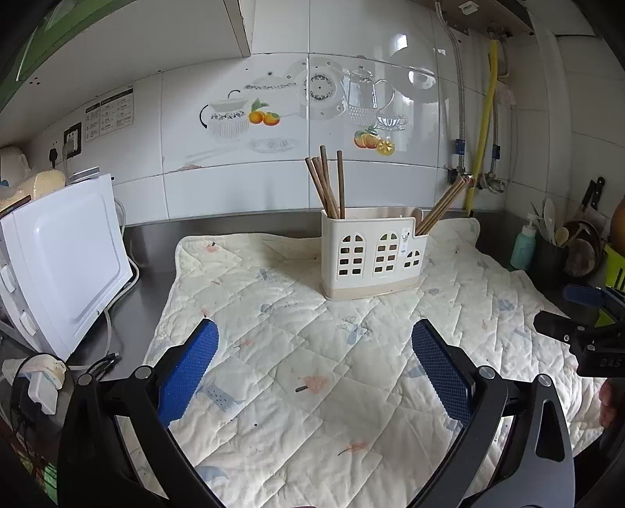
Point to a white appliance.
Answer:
[66,265]

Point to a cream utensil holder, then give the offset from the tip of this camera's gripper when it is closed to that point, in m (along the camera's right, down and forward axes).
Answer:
(373, 253), offset (0.095, -0.033, 0.253)

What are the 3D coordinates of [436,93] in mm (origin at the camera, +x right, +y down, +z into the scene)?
(308, -402, 454)

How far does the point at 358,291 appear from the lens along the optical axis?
410 millimetres

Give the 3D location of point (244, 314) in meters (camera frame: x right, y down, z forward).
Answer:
(-0.113, 0.099, 0.365)

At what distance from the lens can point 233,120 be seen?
427mm

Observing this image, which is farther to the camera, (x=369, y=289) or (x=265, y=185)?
(x=265, y=185)

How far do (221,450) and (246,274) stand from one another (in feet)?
1.169

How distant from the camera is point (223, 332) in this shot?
1.067ft

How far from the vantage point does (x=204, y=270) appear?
1.585ft

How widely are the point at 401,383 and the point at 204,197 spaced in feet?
1.658

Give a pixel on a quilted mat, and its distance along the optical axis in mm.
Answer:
(313, 371), 267 mm

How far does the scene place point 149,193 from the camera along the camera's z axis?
1.480 feet

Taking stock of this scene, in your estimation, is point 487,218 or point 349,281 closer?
point 349,281

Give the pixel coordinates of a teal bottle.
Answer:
[524, 244]

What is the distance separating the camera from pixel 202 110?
404 millimetres

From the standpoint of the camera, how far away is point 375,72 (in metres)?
0.421

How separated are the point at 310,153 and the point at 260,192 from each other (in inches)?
5.41

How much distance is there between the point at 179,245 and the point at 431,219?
1.691ft

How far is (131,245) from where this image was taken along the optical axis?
476 mm

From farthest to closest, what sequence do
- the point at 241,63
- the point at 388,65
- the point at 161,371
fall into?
the point at 388,65
the point at 241,63
the point at 161,371
